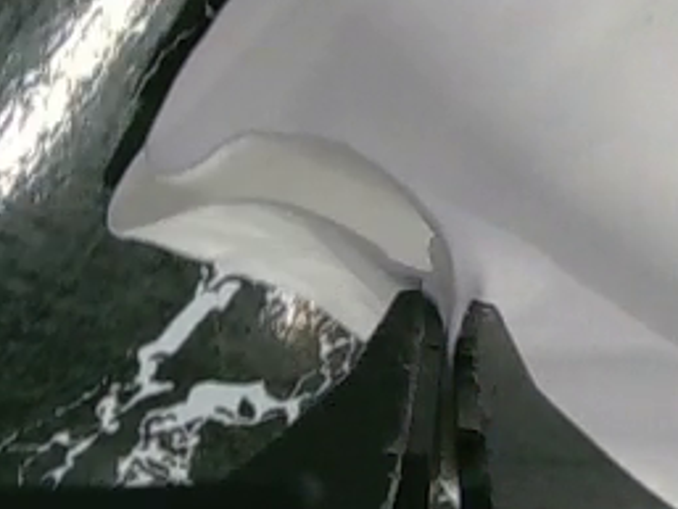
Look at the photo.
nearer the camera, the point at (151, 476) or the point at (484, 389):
point at (484, 389)
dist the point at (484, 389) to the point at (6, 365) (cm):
16
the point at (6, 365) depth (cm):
24
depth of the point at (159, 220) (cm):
22
